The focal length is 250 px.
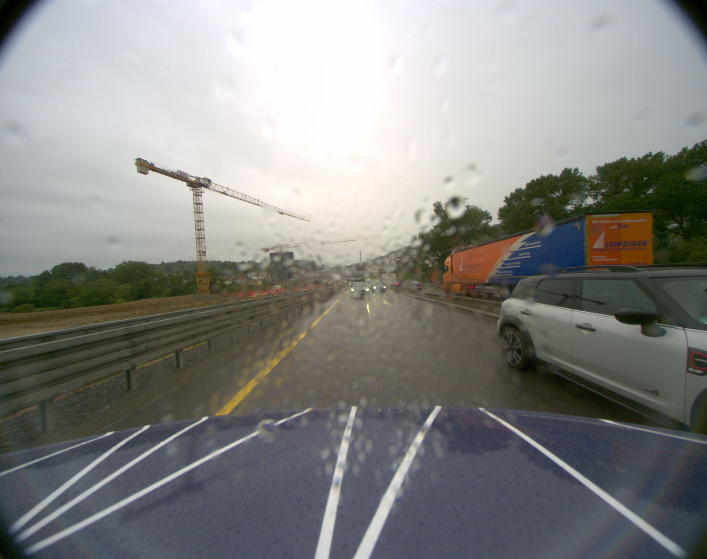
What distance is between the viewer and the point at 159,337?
14.3 ft

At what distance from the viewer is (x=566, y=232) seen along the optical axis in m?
10.7

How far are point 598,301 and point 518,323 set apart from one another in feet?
4.06

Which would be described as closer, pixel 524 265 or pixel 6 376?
pixel 6 376

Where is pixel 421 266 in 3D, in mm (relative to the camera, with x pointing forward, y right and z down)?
(79792, 21400, -5164)

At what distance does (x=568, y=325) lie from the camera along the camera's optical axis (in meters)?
3.03

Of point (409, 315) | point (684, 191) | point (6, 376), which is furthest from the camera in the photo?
point (684, 191)

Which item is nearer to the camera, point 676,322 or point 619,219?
point 676,322

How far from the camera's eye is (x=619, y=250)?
889 centimetres

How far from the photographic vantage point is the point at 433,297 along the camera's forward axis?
16280mm

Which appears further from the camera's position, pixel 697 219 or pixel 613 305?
pixel 697 219

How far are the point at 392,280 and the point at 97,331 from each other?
4015cm

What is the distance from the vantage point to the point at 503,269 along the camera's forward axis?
1532 cm

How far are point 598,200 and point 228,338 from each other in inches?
2785

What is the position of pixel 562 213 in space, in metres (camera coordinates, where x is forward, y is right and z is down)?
(51.19, 42.80, -14.07)

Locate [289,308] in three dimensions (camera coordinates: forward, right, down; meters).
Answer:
(11.89, -3.11, 1.23)

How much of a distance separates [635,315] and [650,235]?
8.66 metres

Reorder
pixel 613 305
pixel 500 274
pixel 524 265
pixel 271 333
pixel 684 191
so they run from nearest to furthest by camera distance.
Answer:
pixel 613 305 → pixel 271 333 → pixel 524 265 → pixel 500 274 → pixel 684 191

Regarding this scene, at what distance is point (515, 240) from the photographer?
14.2 m

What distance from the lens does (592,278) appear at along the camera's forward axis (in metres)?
9.42

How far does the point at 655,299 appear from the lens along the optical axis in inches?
112

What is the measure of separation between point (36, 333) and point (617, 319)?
19.7 m

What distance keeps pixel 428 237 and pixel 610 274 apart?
211 feet
